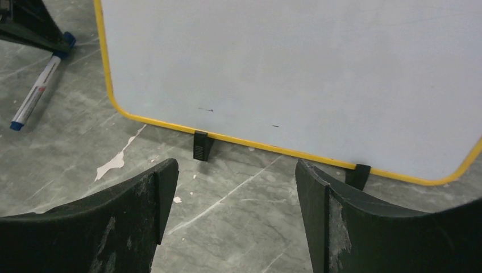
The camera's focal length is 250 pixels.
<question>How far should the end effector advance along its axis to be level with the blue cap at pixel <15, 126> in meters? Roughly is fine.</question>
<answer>0.09</answer>
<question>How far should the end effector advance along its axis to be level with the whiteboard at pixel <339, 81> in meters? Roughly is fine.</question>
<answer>0.08</answer>
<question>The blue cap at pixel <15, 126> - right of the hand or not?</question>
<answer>No.</answer>
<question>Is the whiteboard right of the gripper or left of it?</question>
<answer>right</answer>
